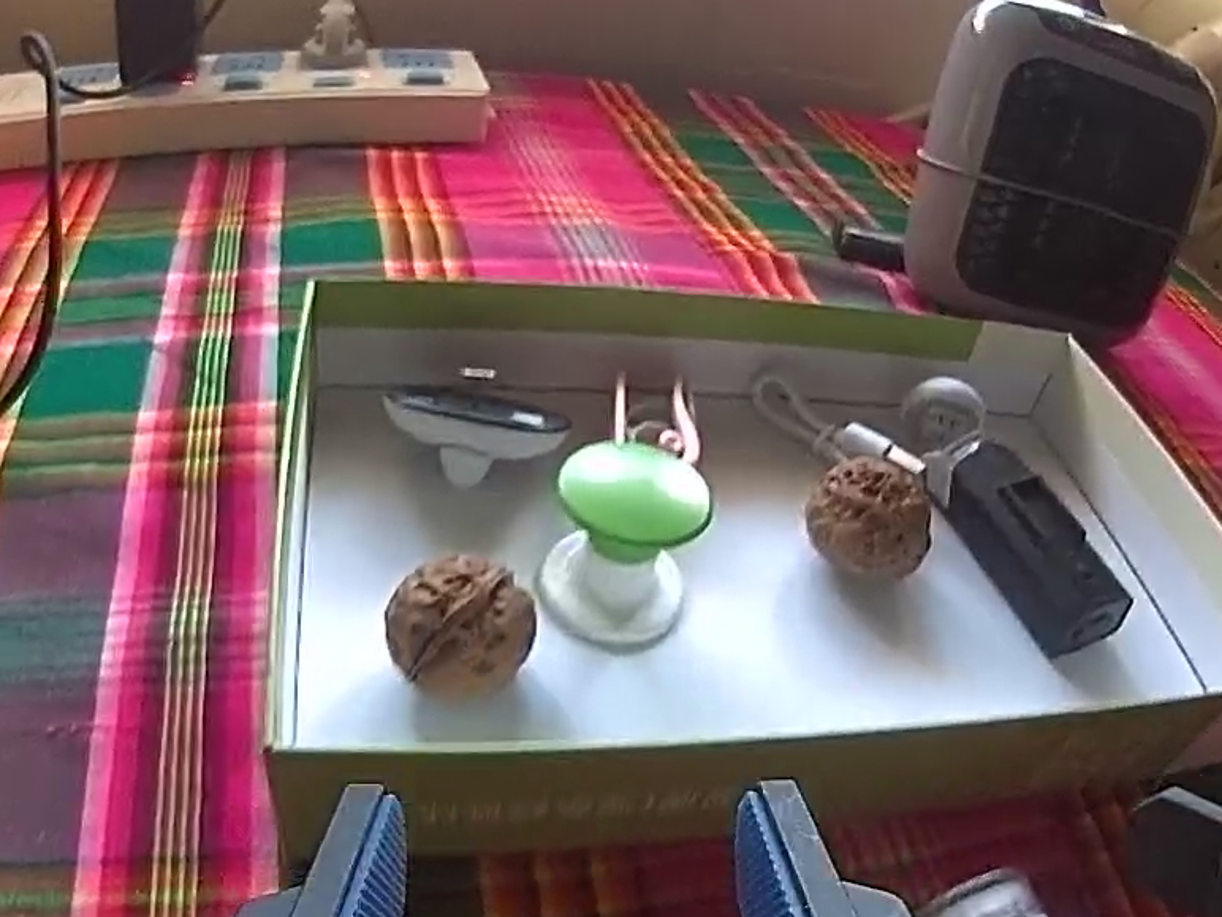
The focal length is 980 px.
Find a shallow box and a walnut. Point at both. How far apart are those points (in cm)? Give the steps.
Shallow box: at (904, 696), depth: about 21.5 cm
Walnut: at (456, 623), depth: about 18.2 cm
Gap across the image: about 10.0 cm
Depth gap = 21.5 - 18.2 = 3.3 cm
Straight-line distance = sqrt(gap across the image^2 + depth gap^2) = sqrt(10.0^2 + 3.3^2) = 10.5 cm
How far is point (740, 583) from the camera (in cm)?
23.2
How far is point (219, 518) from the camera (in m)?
0.226
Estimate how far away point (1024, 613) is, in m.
0.234
